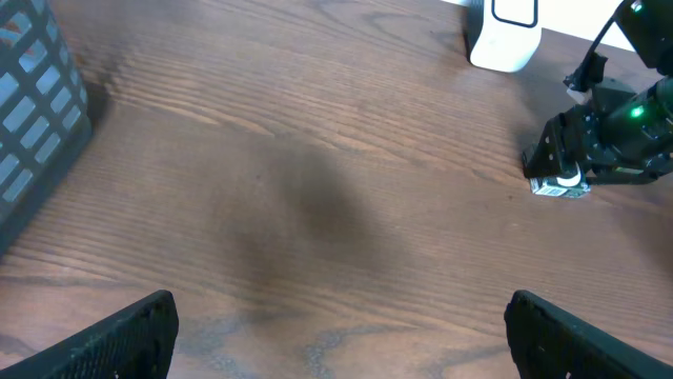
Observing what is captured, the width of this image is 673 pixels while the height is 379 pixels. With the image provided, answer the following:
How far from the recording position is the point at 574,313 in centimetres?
35.8

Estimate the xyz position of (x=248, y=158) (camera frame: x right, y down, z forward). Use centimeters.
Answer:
(-9.7, -3.3, 36.7)

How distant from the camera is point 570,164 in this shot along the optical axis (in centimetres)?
36.0

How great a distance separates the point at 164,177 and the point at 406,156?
26.5 cm

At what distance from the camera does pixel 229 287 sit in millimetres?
305

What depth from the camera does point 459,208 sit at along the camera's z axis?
390 mm

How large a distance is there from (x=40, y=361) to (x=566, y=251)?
1.506 feet

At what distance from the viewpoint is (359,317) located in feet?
1.032

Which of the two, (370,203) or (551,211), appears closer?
(370,203)

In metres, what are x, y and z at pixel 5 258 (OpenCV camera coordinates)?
(-0.277, 0.057, 0.281)

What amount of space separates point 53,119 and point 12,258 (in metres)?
0.121

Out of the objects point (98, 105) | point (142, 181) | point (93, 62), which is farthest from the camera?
point (93, 62)

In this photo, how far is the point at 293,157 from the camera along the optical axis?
378 millimetres

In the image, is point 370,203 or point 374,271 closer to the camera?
point 374,271

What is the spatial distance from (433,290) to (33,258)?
35.9 centimetres

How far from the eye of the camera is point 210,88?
39.9cm

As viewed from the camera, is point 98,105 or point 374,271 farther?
point 98,105

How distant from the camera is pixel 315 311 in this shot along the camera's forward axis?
0.310 m

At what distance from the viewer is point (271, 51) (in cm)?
44.5

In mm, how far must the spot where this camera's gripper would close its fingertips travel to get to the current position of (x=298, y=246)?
243

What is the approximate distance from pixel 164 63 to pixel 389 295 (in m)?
0.367

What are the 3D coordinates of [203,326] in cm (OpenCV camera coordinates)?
(-11.5, 11.6, 28.7)

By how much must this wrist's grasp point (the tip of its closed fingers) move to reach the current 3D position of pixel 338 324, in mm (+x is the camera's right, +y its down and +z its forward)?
(0, 88, 213)

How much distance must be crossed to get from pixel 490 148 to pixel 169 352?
0.433 m

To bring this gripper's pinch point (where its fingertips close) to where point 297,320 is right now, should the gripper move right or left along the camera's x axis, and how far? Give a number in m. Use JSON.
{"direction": "left", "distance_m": 0.037}

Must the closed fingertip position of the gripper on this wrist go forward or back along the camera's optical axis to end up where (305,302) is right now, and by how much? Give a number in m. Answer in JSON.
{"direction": "forward", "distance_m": 0.216}

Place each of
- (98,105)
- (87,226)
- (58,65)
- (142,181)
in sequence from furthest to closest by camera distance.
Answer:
(98,105), (142,181), (87,226), (58,65)
